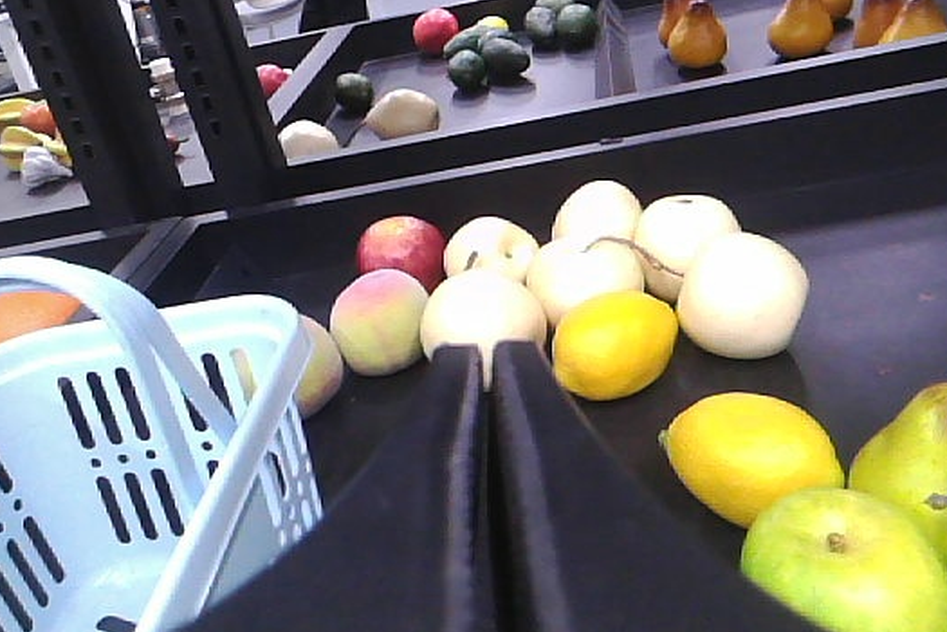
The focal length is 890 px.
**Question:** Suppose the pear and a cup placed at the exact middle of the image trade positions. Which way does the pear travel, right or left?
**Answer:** left

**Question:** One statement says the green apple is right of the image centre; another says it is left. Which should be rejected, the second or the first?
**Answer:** the second

